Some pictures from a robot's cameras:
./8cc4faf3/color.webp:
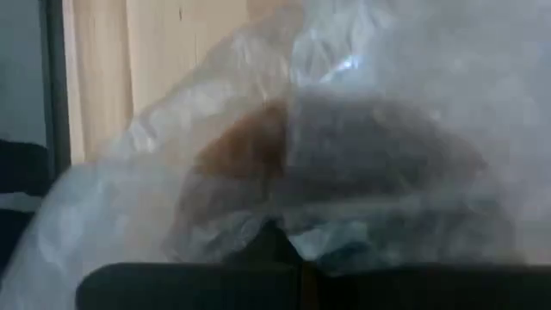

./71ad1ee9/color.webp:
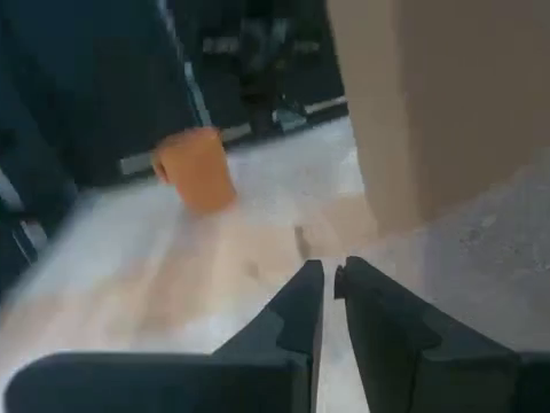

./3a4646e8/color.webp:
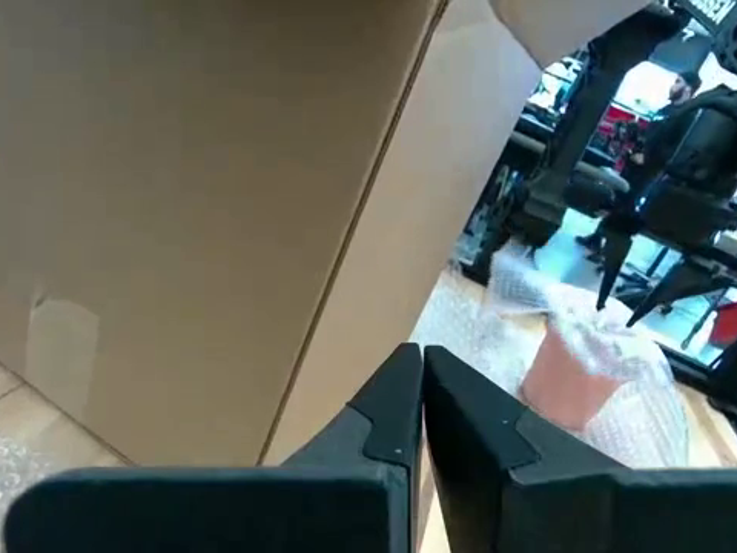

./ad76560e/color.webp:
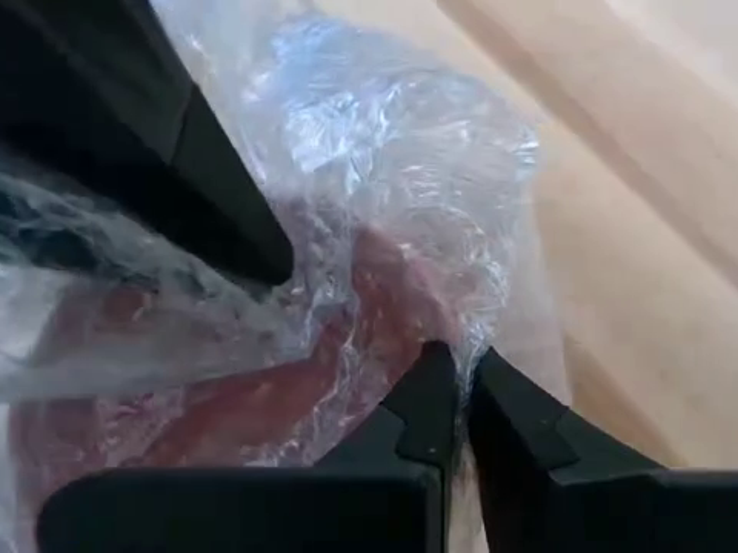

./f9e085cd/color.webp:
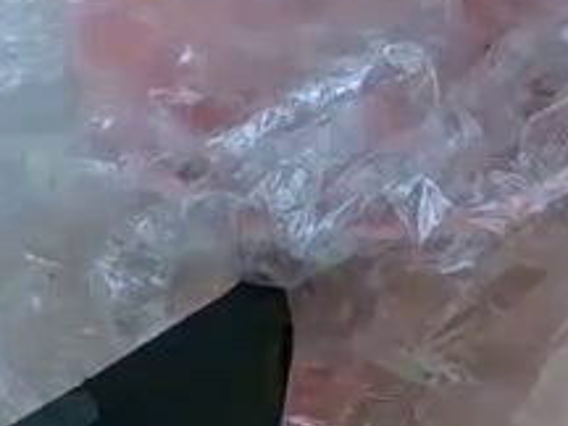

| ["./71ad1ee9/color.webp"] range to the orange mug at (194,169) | 50.0 centimetres. |
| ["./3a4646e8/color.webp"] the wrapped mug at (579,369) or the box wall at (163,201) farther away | The wrapped mug. |
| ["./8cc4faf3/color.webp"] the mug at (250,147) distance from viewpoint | 17.1 centimetres. |
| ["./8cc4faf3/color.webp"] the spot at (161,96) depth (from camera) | 18.1 centimetres. |
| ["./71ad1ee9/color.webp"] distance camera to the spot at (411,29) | 13.7 centimetres. |
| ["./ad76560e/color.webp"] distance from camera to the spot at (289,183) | 14.1 centimetres. |
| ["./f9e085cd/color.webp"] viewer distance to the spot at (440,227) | 9.4 centimetres. |
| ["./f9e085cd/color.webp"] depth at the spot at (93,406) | 7.4 centimetres. |
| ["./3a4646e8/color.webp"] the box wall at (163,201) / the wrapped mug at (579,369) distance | 37.2 centimetres. |
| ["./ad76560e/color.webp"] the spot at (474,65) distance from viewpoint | 20.9 centimetres. |
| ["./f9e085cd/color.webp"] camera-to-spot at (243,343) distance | 8.8 centimetres. |
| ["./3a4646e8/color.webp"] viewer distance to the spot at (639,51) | 56.8 centimetres. |
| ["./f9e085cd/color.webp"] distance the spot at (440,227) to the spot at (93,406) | 4.1 centimetres. |
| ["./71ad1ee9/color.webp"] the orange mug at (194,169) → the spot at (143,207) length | 18.3 centimetres. |
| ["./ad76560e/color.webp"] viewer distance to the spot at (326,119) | 14.7 centimetres. |
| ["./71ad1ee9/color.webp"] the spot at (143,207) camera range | 63.4 centimetres. |
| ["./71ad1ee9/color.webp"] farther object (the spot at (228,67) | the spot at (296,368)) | The spot at (228,67). |
